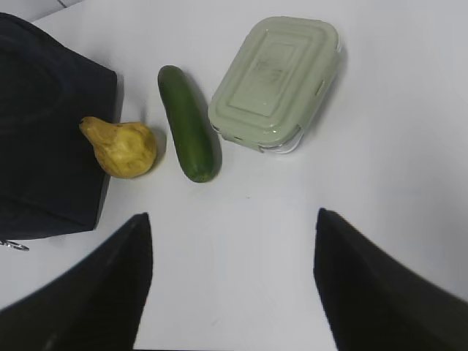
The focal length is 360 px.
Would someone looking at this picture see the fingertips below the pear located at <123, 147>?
Yes.
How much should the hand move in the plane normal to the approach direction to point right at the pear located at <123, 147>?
0.114 m left; 0.075 m down.
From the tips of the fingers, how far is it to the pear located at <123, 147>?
0.301 m.
